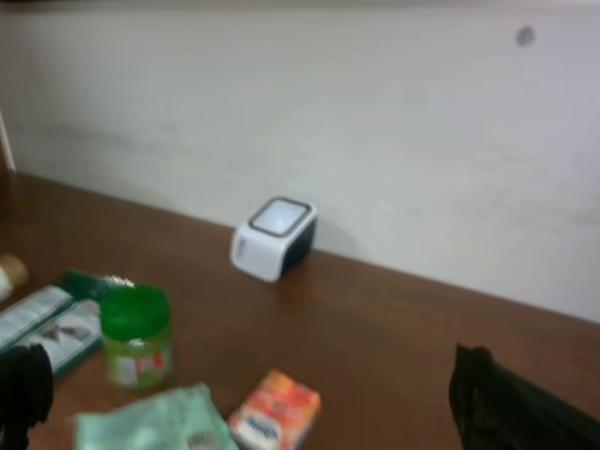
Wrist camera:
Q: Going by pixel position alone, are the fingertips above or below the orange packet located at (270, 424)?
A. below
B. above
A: B.
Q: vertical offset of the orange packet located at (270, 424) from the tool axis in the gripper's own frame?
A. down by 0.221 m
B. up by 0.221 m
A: A.
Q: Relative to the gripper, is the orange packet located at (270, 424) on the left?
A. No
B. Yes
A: A.
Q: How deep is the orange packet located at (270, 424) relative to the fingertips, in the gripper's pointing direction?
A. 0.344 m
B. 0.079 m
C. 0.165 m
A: C.
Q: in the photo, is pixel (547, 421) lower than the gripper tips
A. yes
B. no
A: A.
